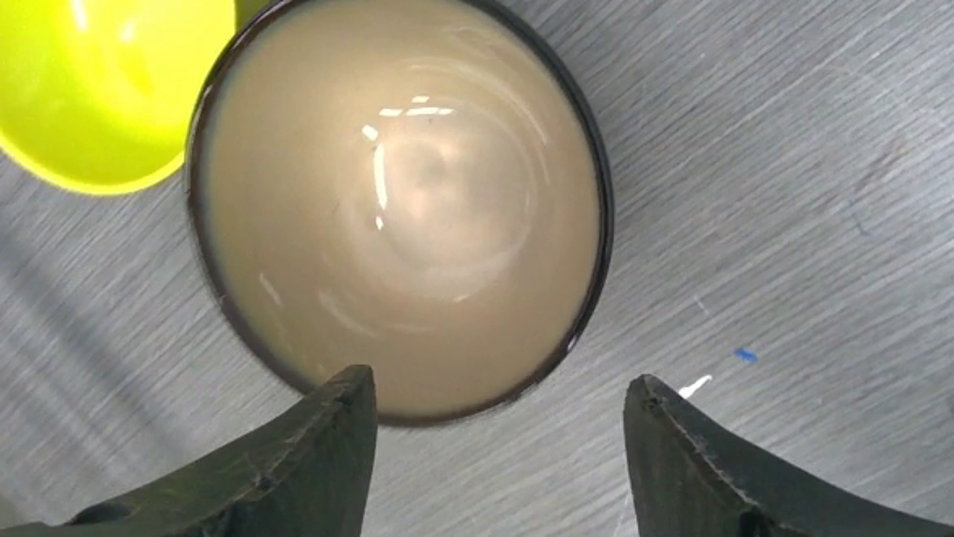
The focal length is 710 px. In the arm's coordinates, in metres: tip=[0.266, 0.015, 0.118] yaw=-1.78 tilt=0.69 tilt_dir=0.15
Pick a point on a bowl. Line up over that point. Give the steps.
Bowl: pixel (398, 179)
Spot straight below the gripper: (543, 336)
Gap right in the image ≈ -0.065 m
Gap up in the image ≈ 0.037 m
Image right, in the arm's axes = (cos(yaw), sin(yaw)) = (cos(-1.78), sin(-1.78)) = (-0.208, -0.978)
Image up, in the arm's axes = (-sin(yaw), cos(yaw)) = (0.978, -0.208)
Move = gap right × image right + gap up × image up = -0.065 × (-0.208, -0.978) + 0.037 × (0.978, -0.208) = (0.050, 0.056) m
Goal = tip + move = (0.266, 0.015) + (0.050, 0.056) = (0.316, 0.071) m
Length of the move = √(0.050² + 0.056²) = 0.075 m
Lined up before moving (within 0.02 m)? 0.075 ≥ 0.02, so no
